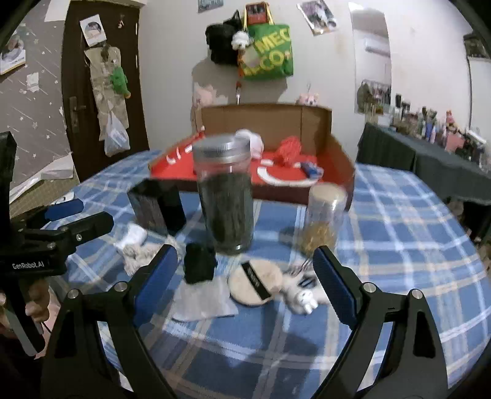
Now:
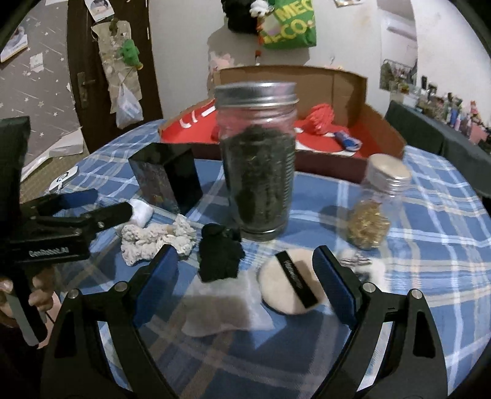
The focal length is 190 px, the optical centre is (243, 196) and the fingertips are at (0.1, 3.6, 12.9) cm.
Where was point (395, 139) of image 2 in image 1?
[348, 166]
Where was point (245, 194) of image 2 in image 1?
[217, 221]
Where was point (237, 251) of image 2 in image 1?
[211, 262]
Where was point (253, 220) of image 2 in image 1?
[224, 240]
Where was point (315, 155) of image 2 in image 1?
[276, 187]
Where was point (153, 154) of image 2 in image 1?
[147, 189]
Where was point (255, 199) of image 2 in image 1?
[224, 225]
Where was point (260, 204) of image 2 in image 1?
[228, 228]
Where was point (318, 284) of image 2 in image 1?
[271, 283]
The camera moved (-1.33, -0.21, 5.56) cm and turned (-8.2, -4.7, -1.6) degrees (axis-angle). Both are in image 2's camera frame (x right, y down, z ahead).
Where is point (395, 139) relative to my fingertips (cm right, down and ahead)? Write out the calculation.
Same point in image 1: (348, 166)
Lens distortion: too large to triangulate
Estimated depth ≈ 18.3 cm
Right of the camera ≈ 20.0 cm
Down from the camera ≈ -7.5 cm
From the fingertips = (right, down, depth) - fingertips = (20.0, -7.5, 18.3) - (0.1, 3.6, 12.9) = (19.9, -11.1, 5.4) cm
Between the fingers? no
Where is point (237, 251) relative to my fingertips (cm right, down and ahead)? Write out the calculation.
Same point in image 1: (211, 262)
Lens distortion: too large to triangulate
Estimated depth ≈ 13.0 cm
Right of the camera ≈ -0.5 cm
Down from the camera ≈ 3.9 cm
From the fingertips = (right, down, depth) - fingertips = (-0.5, 3.9, 13.0) - (0.1, 3.6, 12.9) = (-0.6, 0.3, 0.1) cm
Between the fingers? yes
